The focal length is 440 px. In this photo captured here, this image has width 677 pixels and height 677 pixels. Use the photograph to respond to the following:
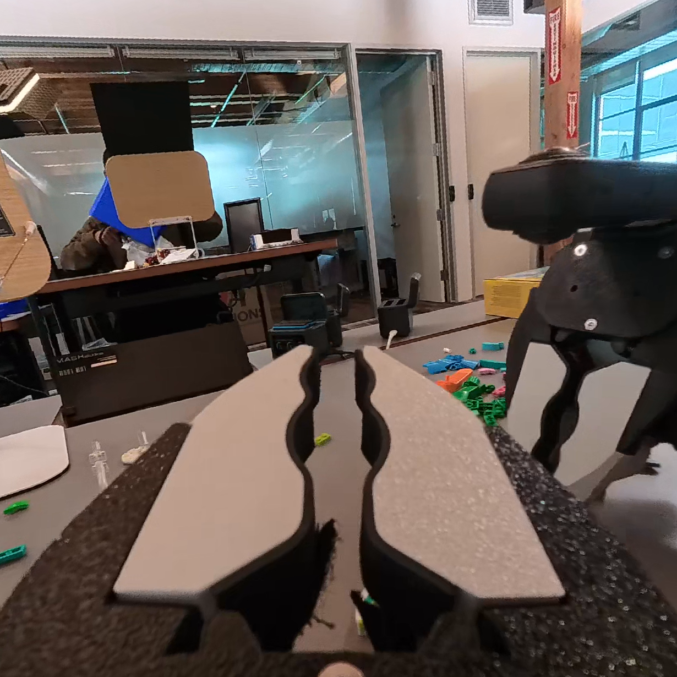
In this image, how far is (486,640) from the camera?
0.06 metres

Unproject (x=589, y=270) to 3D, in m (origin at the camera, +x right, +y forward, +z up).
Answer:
(0.128, 0.232, 0.032)

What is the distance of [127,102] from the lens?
4.800ft

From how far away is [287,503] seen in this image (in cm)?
7.4

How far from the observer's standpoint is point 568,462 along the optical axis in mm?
217

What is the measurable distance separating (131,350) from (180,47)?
3874mm

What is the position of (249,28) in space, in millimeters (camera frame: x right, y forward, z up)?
(-702, 3763, 2380)

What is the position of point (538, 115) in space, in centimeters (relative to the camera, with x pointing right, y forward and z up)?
(214.7, 508.8, 234.1)

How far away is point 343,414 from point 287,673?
1.234ft

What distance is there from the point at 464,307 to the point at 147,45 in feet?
12.38

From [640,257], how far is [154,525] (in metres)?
0.23

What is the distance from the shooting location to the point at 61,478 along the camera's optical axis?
362 mm

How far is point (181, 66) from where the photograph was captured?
3.80 m

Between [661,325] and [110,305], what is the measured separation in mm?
1739

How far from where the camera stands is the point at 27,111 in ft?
4.64

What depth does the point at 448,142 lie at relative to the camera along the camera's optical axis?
464.9cm

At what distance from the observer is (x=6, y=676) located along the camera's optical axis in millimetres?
49

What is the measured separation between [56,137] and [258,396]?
13.486 feet
